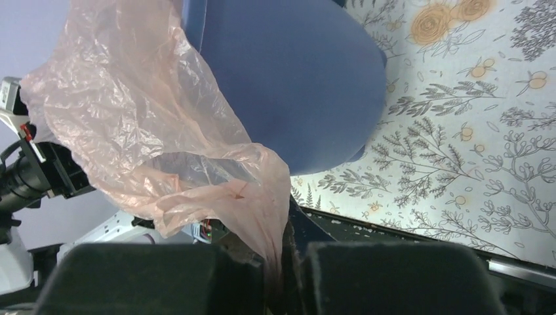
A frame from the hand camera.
**Would you say the point at (x=269, y=182) or the point at (x=448, y=135) is farther from the camera?**
point at (x=448, y=135)

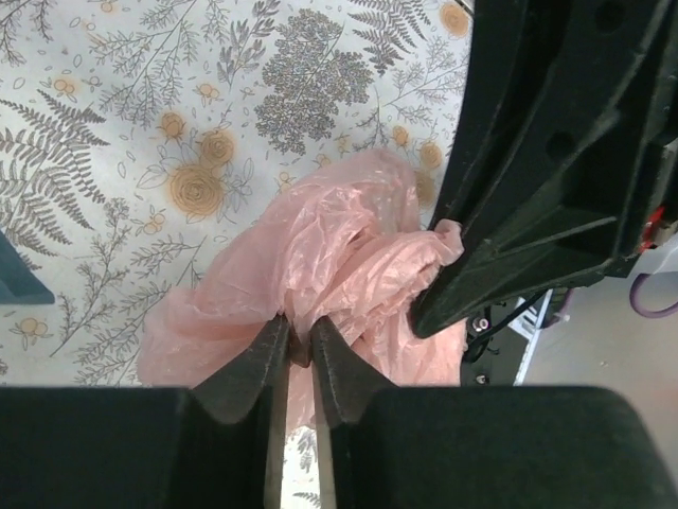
**Would you say the point at (x=179, y=42) or the point at (x=125, y=354) is farther from the camera?**
point at (x=179, y=42)

